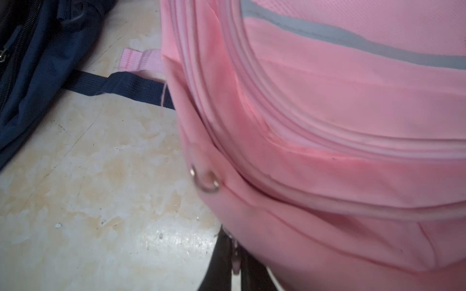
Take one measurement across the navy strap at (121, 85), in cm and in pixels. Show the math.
Real size ≈ 2.4 cm
Edge pixels: (120, 95), (123, 71)
Size in pixels = √((123 - 120)² + (95 - 71)²) = 24 px
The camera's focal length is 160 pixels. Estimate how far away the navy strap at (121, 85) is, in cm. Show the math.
Depth = focal length · real size / size in pixels = 160 · 2.4 / 24 = 16.0 cm
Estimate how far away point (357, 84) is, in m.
0.097
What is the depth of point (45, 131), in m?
0.188
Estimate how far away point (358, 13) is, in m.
0.100
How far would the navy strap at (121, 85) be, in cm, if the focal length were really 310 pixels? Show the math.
Depth = focal length · real size / size in pixels = 310 · 2.4 / 24 = 31.0 cm
